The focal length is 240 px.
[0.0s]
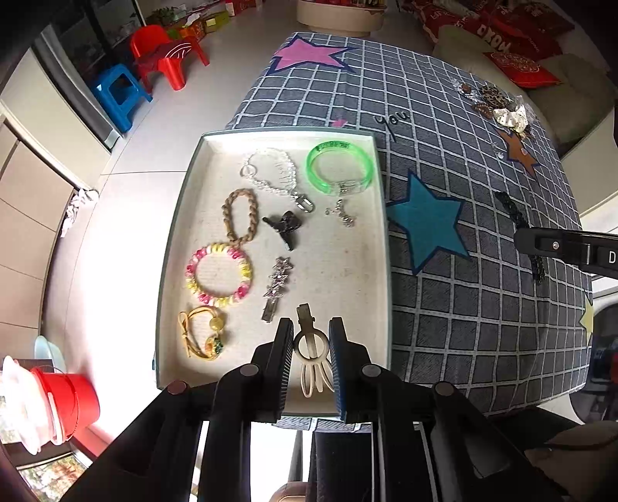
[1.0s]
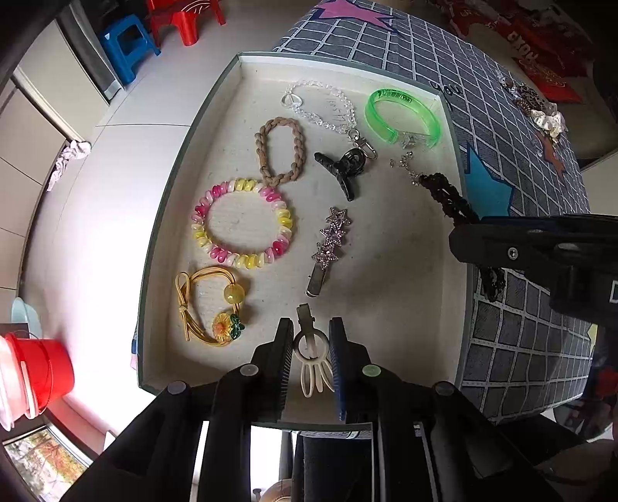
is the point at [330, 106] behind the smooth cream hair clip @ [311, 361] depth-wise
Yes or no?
yes
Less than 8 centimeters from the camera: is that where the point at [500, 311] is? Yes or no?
no
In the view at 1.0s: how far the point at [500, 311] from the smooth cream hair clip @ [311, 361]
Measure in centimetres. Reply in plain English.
Just about 19.2 centimeters.
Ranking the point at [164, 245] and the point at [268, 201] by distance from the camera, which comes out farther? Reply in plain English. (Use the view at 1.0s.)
The point at [268, 201] sits farther back.
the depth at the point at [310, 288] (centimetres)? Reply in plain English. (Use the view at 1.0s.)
I'd say 15.1 centimeters.
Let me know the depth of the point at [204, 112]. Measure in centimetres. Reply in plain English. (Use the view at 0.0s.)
I'd estimate 101.3 centimeters.
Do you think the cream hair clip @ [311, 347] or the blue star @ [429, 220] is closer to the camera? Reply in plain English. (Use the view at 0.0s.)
I'd say the cream hair clip.
